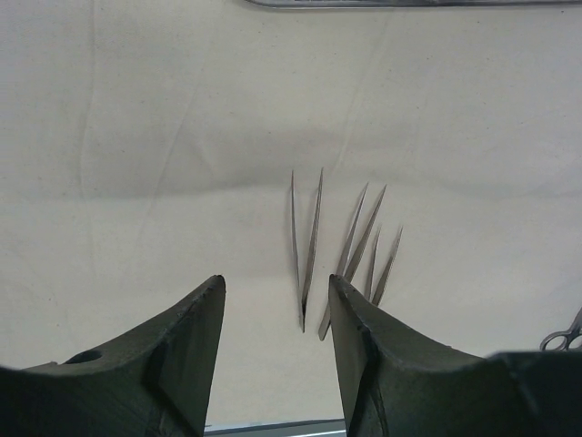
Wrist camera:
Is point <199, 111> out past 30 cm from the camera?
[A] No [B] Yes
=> [A] No
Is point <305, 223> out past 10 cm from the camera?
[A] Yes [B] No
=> [A] Yes
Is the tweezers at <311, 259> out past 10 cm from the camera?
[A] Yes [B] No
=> [A] Yes
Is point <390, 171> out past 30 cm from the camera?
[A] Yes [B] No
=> [B] No
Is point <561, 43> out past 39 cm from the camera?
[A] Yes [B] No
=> [B] No
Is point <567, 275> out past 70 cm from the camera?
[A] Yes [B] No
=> [B] No
